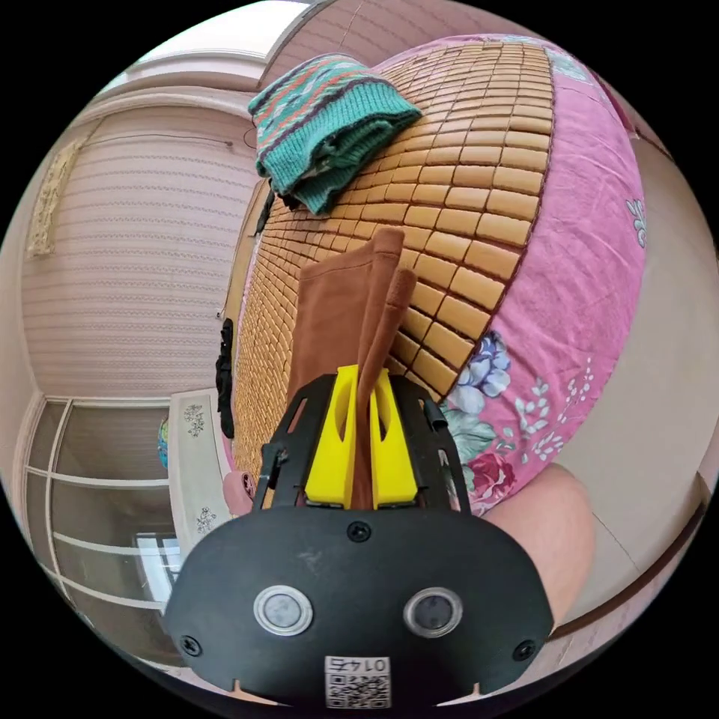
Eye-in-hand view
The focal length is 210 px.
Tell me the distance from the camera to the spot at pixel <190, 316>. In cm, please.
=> 134.0 cm.
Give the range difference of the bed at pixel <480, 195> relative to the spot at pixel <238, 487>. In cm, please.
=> -58.7 cm.
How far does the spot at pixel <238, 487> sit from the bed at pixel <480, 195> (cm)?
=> 104.5 cm.
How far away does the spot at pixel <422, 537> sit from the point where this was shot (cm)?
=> 4.1 cm.
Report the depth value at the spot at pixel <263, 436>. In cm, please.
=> 55.1 cm.
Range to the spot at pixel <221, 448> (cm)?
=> 132.8 cm.
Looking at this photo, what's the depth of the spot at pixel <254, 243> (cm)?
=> 72.4 cm.
